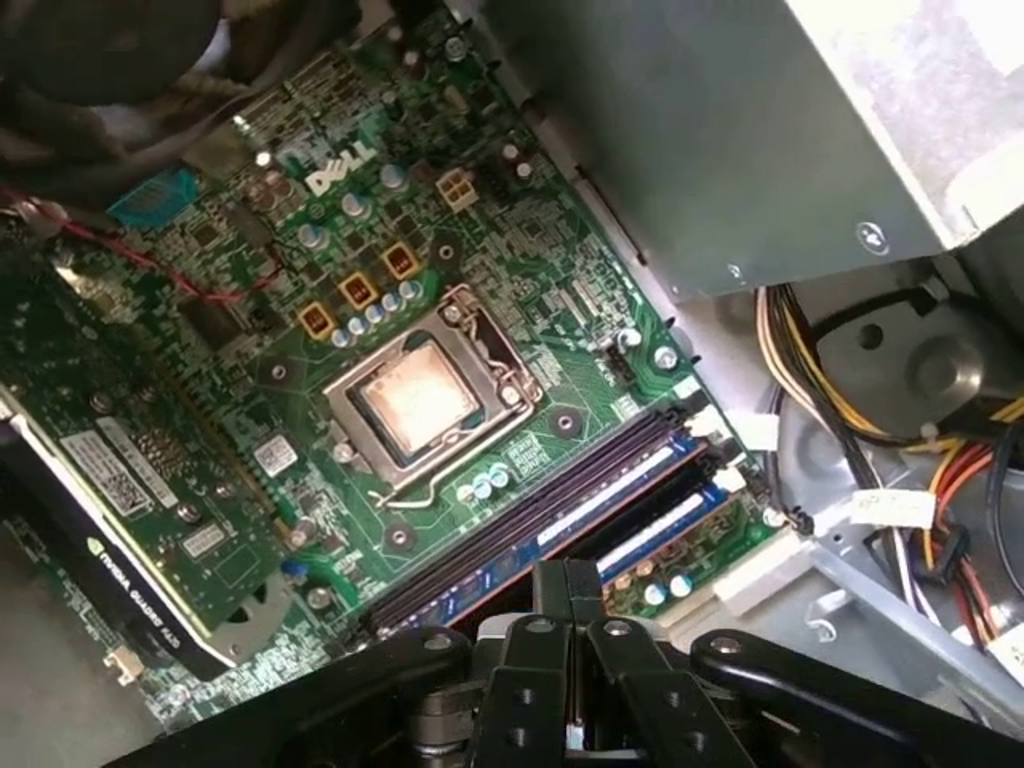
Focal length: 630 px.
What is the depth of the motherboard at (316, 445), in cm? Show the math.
True size ≈ 24.2 cm
Edges: (71, 604), (614, 254)
Size in the image = √((614 − 71)² + (604 − 254)²) = 646 px
Distance = focal length × true size / size in the image = 630 × 24.2 / 646 = 23.6 cm
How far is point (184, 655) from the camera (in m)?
0.17
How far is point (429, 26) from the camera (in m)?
0.22
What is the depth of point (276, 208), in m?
0.23
